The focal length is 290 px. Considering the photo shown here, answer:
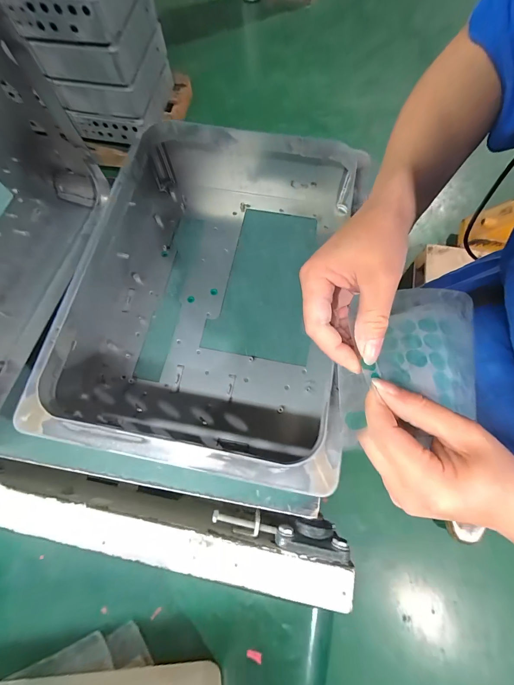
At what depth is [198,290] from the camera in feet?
1.559

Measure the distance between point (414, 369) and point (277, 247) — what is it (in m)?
0.364

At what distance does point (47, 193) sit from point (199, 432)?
489 mm

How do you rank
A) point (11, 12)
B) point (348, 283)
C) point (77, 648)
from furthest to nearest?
point (11, 12) → point (77, 648) → point (348, 283)

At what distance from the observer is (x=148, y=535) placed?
36.0 cm

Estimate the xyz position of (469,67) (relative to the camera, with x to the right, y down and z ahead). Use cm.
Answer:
(16.2, -21.0, 22.1)

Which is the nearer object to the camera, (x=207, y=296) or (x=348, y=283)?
(x=348, y=283)

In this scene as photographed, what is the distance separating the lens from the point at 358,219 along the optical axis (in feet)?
0.627

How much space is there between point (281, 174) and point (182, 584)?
0.607m

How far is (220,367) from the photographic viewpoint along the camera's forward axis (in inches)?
17.06

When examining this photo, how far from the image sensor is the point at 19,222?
482 millimetres

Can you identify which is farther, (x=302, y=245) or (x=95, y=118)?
(x=95, y=118)

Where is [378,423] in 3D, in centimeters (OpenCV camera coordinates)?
(7.0, 4.7, 16.9)

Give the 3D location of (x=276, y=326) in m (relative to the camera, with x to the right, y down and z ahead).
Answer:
(0.031, -0.026, 0.457)

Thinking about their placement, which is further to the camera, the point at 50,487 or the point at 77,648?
the point at 50,487

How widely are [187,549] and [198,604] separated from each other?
0.060 m

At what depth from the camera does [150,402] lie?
418mm

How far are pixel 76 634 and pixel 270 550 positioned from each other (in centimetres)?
24.1

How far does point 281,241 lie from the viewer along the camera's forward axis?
1.670ft

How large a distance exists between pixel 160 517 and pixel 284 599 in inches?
6.90

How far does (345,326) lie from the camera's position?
0.237 meters

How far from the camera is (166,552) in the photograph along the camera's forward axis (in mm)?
354

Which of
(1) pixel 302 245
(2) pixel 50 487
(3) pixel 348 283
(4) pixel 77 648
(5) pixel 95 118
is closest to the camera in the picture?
(3) pixel 348 283
